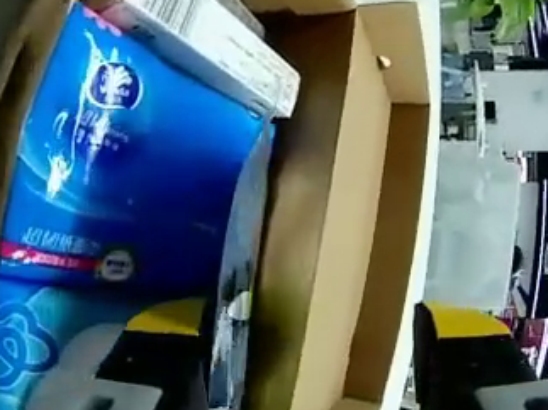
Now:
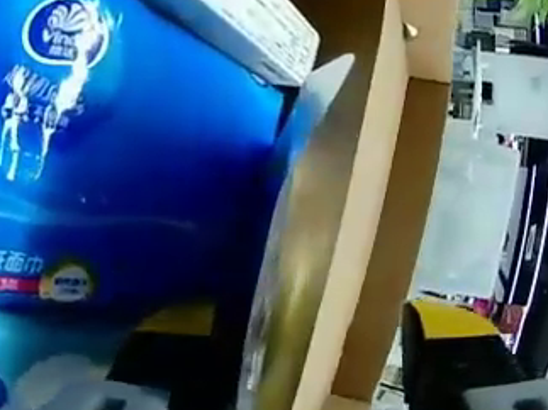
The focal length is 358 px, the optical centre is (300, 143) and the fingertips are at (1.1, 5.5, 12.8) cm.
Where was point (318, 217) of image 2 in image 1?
[305, 232]
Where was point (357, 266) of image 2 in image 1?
[355, 272]
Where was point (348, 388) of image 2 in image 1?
[358, 391]
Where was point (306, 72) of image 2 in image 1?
[291, 105]
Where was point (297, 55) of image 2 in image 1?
[282, 92]
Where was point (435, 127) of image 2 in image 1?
[418, 146]
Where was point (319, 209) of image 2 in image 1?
[306, 224]
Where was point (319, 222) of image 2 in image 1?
[307, 237]
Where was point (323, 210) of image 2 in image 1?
[309, 226]
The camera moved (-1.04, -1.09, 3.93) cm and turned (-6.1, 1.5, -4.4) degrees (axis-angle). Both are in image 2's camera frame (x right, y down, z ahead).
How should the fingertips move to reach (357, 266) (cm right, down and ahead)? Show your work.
Match in image 1: (355, 272)
Lens distortion: small
Corrected for the turn = (355, 272) rotated by (6.1, -1.5, 4.4) degrees = (336, 233)
Parallax in y = 233 - 266 = -33 px
Pixels from centre = 233 - 143 = 90 px
Depth = (focal length · move down - pixels from centre · move ahead) / parallax = (358 · (-1.09) - 90 · 3.93) / (-33) = (-390.22 - 353.7) / (-33) = -743.92 / (-33) = 22.5 cm
Right of the camera ≈ 3.7 cm
Down from the camera ≈ 8.2 cm
Offset = (right, down, depth) - fingertips = (3.7, 8.2, 22.5) - (1.1, 5.5, 12.8) = (2.6, 2.7, 9.7) cm
Between the fingers? no
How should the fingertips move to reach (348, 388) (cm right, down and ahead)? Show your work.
Match in image 1: (358, 391)
Lens distortion: noticeable, but triangulation still works here
Corrected for the turn = (358, 391) rotated by (6.1, -1.5, 4.4) degrees = (329, 341)
Parallax in y = 341 - 388 = -47 px
Pixels from centre = 341 - 143 = 198 px
Depth = (focal length · move down - pixels from centre · move ahead) / parallax = (358 · (-1.09) - 198 · 3.93) / (-47) = (-390.22 - 778.14) / (-47) = -1168.36 / (-47) = 24.9 cm
Right of the camera ≈ 4.0 cm
Down from the camera ≈ 20.8 cm
Offset = (right, down, depth) - fingertips = (4.0, 20.8, 24.9) - (1.1, 5.5, 12.8) = (2.9, 15.3, 12.1) cm
Between the fingers? no
